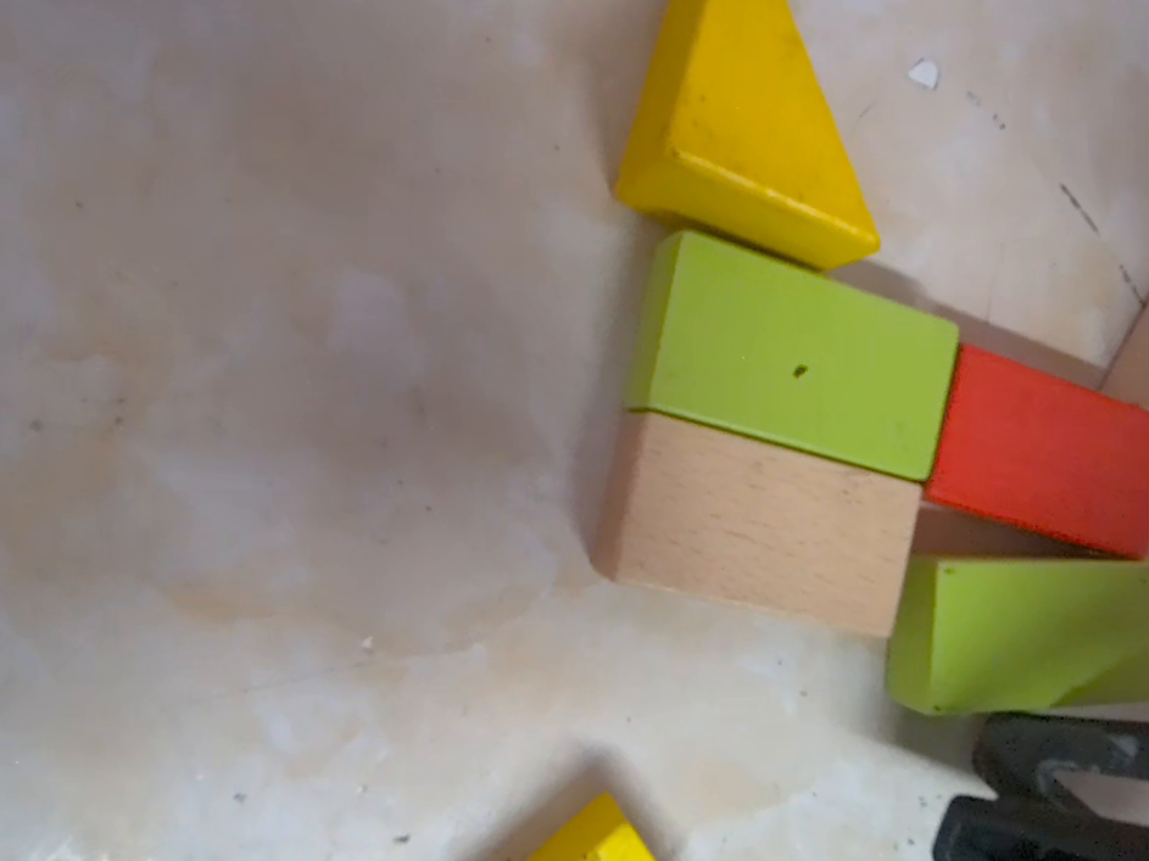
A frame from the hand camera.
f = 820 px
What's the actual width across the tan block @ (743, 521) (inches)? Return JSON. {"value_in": 1.1}
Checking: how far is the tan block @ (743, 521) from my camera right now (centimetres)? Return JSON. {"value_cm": 15.0}
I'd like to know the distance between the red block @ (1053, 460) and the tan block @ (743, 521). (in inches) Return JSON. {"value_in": 2.8}
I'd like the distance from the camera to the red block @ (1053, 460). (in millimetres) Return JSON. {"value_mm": 169}
